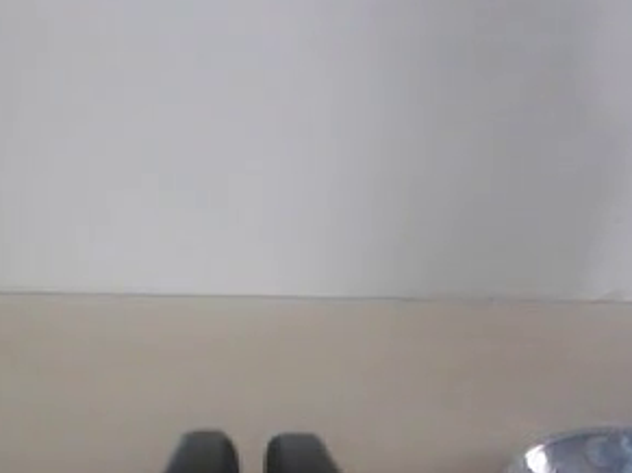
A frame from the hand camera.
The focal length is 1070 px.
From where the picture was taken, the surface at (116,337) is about twenty-seven inches away.
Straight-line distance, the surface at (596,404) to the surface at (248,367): eight inches.
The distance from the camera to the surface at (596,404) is twenty-six inches.
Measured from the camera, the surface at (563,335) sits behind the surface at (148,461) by seven inches.
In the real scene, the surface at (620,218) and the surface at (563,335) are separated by four inches, point to point.
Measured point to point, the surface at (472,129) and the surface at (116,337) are ten inches apart.
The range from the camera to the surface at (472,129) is twenty-seven inches.
